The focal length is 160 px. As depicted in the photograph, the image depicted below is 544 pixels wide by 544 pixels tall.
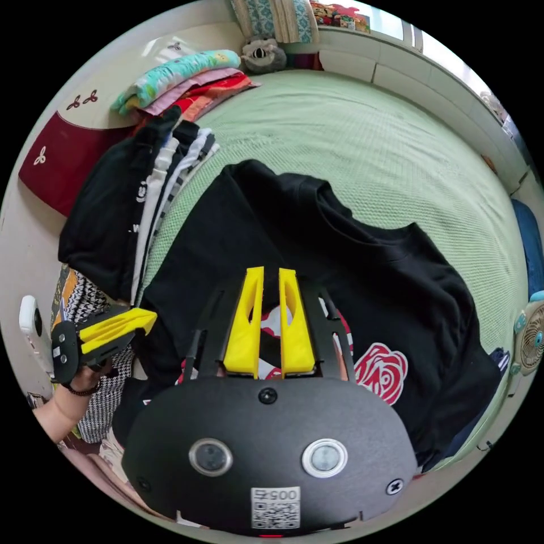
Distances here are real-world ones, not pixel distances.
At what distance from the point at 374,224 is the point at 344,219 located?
0.217ft

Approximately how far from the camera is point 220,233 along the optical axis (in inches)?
8.27

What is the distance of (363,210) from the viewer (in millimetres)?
199

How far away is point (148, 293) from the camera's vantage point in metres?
0.215

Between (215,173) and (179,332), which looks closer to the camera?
(179,332)

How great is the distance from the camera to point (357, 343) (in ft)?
0.552

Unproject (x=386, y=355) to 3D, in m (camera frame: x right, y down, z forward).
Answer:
(0.144, 0.100, 0.156)

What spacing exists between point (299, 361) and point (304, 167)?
0.277 meters

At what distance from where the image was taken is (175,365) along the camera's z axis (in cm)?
19.6

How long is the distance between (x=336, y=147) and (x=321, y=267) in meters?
0.248

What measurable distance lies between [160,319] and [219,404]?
233 mm

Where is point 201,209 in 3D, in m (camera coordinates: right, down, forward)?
(-0.110, -0.102, 0.215)

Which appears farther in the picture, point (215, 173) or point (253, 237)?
point (215, 173)

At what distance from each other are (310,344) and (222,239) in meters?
0.184

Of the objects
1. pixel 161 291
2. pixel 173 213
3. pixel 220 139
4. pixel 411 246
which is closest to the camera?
pixel 411 246

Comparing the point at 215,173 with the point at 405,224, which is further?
the point at 215,173

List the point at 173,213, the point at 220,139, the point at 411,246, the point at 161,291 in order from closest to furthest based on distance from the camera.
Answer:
the point at 411,246 < the point at 161,291 < the point at 173,213 < the point at 220,139

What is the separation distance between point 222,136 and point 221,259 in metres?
0.330

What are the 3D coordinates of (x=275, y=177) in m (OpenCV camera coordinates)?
(0.003, -0.131, 0.187)

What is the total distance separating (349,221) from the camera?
168 mm

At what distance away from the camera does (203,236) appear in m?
0.211

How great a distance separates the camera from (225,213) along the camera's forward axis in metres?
0.213

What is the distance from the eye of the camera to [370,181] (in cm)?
20.5
